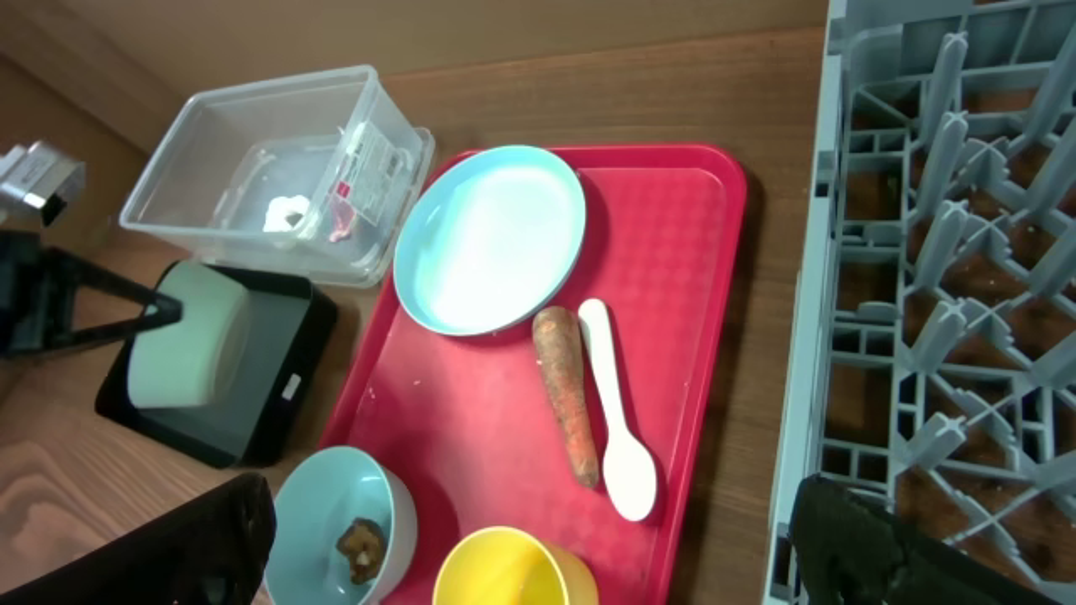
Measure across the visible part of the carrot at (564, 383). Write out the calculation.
Real size: about 12.1 cm
Opposite edges: (551, 306), (581, 482)
Size in pixels = sqrt((581 - 551)^2 + (482 - 306)^2) = 179 px
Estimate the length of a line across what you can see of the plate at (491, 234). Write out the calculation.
Real size: about 18.4 cm
Opposite edges: (427, 327), (556, 155)
Size in pixels = sqrt((556 - 427)^2 + (327 - 155)^2) = 215 px
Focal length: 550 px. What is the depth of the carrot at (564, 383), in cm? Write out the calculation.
Distance = focal length * real size / size in pixels = 550 * 12.1 / 179 = 37.2 cm
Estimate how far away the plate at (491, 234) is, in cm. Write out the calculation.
Distance = focal length * real size / size in pixels = 550 * 18.4 / 215 = 47.1 cm
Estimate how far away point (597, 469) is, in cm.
35.6
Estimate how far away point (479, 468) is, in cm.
40.2
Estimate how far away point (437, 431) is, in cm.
43.0
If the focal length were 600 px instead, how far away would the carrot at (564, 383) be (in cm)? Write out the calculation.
Distance = focal length * real size / size in pixels = 600 * 12.1 / 179 = 40.6 cm
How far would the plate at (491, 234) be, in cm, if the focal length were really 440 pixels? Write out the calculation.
Distance = focal length * real size / size in pixels = 440 * 18.4 / 215 = 37.7 cm
